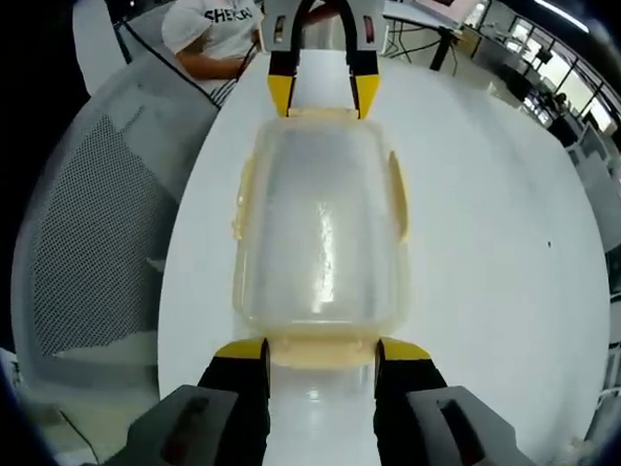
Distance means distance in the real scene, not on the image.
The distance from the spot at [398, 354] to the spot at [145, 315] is 271 millimeters.
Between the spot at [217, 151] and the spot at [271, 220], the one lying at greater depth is the spot at [217, 151].
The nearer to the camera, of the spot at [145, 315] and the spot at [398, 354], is the spot at [398, 354].
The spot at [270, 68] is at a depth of 141 millimeters.
